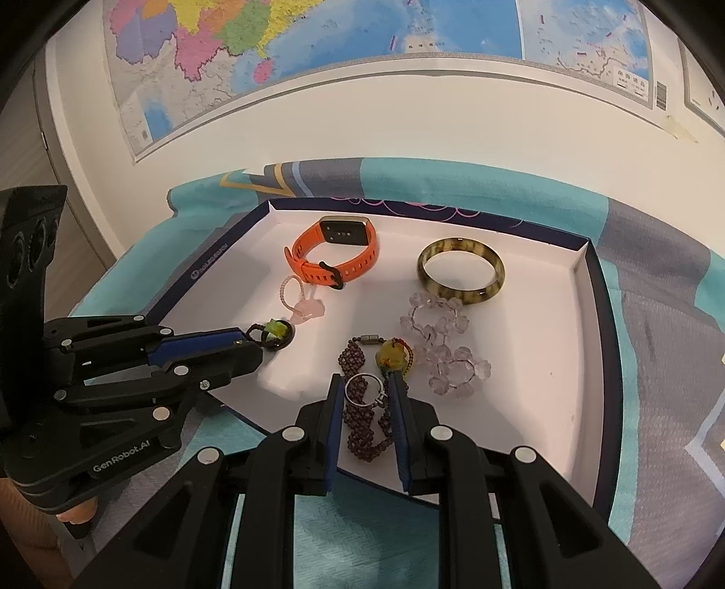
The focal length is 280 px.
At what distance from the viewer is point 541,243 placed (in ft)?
0.56

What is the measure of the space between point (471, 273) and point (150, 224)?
85.7cm

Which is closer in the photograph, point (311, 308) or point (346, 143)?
point (311, 308)

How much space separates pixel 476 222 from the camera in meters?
0.19

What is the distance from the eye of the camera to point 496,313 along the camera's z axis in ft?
0.52

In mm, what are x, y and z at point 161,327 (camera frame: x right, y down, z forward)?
(-113, 8, 125)

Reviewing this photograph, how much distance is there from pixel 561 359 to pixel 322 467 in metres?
0.14

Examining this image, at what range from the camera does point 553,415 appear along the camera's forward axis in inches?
4.37

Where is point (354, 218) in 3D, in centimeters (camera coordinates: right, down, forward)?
(-0.8, -7.4, 20.7)

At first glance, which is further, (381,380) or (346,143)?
(346,143)

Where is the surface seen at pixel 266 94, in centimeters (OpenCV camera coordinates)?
(-11.8, -26.5, 24.3)

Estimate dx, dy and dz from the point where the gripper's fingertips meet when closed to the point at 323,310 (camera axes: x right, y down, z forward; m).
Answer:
(-0.028, -0.038, 0.051)

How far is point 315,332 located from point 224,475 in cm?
11.4

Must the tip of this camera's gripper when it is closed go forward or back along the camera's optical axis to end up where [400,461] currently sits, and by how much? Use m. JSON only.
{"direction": "back", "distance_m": 0.052}

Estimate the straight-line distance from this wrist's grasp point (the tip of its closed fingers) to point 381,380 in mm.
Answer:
15

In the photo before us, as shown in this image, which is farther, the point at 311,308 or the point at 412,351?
the point at 311,308

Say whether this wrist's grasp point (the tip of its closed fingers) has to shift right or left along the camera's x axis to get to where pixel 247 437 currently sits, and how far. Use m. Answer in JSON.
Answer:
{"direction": "left", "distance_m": 0.065}

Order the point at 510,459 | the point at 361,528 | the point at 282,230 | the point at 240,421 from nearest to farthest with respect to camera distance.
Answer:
the point at 510,459
the point at 361,528
the point at 240,421
the point at 282,230

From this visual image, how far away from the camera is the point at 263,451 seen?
6.9cm

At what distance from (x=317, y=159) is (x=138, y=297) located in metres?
0.27

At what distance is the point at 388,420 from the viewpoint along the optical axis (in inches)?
5.02

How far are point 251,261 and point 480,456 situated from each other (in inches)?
9.23

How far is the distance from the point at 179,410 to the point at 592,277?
0.24m

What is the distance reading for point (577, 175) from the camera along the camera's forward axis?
178mm

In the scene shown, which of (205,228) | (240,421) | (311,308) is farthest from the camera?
(205,228)

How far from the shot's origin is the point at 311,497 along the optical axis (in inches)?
4.23

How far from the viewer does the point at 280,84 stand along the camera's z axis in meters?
0.23
